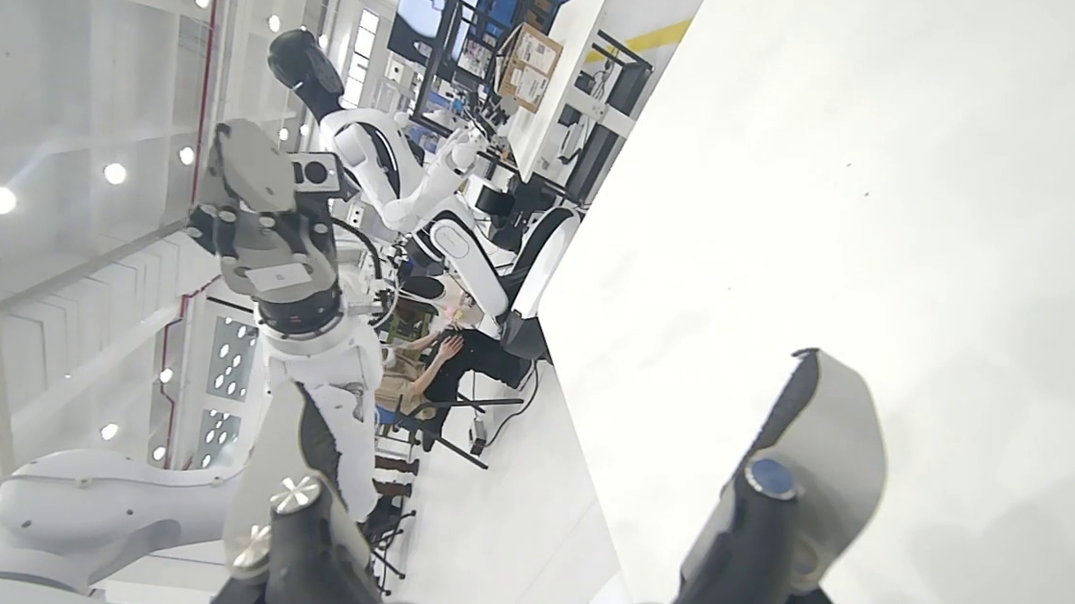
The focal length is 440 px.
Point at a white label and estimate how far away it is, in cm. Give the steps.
Location: (269, 277)
Opposite edges: (250, 280), (309, 272)
Size in pixels = √((309 − 250)² + (280 − 272)²) = 60 px
Physical size ≈ 4.1 cm
Depth = focal length × physical size ÷ size in pixels = 440 × 4.1 ÷ 60 = 30.1 cm
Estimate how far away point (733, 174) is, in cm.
33.9
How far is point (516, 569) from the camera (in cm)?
212.0
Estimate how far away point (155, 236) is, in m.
4.57
